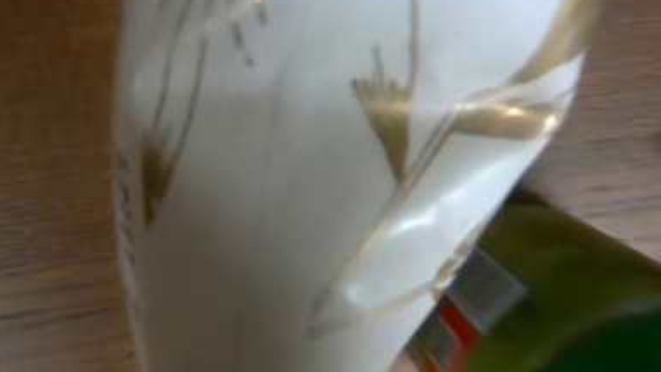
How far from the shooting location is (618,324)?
123 millimetres

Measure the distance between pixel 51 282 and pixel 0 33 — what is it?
72 mm

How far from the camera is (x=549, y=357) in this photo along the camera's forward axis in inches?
5.00

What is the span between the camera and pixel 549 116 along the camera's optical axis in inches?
6.95

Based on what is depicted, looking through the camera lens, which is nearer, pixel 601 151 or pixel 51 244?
pixel 51 244

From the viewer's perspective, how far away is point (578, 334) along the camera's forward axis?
4.96 inches

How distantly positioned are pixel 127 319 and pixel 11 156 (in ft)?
0.20

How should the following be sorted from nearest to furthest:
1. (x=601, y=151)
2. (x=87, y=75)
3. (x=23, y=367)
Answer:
(x=87, y=75)
(x=23, y=367)
(x=601, y=151)

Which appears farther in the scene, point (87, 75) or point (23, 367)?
point (23, 367)

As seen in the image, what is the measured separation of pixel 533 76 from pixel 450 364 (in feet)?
0.28

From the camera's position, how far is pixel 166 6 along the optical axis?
0.419ft

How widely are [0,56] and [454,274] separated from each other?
0.13 m

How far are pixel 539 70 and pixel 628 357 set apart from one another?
3.41 inches

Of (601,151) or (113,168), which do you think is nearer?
(113,168)

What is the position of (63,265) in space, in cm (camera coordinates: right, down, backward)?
(-7.9, 2.3, -15.6)

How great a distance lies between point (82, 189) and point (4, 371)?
0.07 meters

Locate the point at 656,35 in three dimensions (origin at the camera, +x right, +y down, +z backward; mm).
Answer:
(94, -44, -177)

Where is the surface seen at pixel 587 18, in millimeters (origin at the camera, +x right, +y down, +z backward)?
(72, -48, -171)

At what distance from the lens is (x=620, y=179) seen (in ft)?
0.62

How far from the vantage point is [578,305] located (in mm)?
131

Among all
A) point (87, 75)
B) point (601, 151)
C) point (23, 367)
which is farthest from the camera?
point (601, 151)

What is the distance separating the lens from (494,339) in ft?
0.46

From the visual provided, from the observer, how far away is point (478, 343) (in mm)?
144
